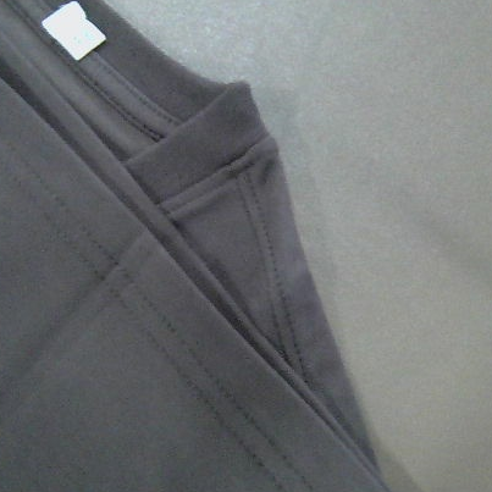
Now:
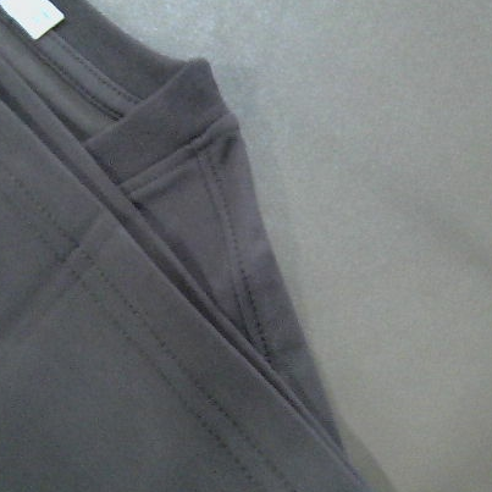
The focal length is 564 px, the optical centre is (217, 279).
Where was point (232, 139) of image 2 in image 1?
[271, 161]
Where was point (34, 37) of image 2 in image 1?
[76, 57]
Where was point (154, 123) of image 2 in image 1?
[194, 144]
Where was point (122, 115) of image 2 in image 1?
[163, 136]
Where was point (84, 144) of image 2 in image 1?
[125, 164]
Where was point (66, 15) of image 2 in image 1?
[107, 36]
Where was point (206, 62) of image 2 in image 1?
[247, 85]
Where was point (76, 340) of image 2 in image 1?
[114, 356]
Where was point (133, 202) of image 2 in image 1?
[173, 221]
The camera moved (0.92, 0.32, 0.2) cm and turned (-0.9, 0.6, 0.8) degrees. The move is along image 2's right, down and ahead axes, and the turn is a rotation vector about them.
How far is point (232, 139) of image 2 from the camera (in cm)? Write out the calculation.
Match in image 1: (271, 161)
Lens distortion: small
With the camera's turn undone = (271, 161) rotated by (0.9, -0.6, -0.8) degrees = (264, 151)
Disparity in x = 264 - 232 = 32 px
Pixels from centre = 264 - 217 = 47 px
Depth = (focal length · move right - pixels from centre · move ahead) / disparity = (564 · 0.92 - 47 · 0.2) / 32 = (518.88 - 9.4) / 32 = 509.48 / 32 = 15.9 cm
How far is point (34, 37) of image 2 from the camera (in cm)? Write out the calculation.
Match in image 1: (76, 57)
Lens distortion: small
With the camera's turn undone = (76, 57) rotated by (0.9, -0.6, -0.8) degrees = (66, 48)
Disparity in x = 66 - 34 = 32 px
Pixels from centre = 66 - 217 = -151 px
Depth = (focal length · move right - pixels from centre · move ahead) / disparity = (564 · 0.92 - (-151) · 0.2) / 32 = (518.88 - (-30.2)) / 32 = 549.08 / 32 = 17.2 cm
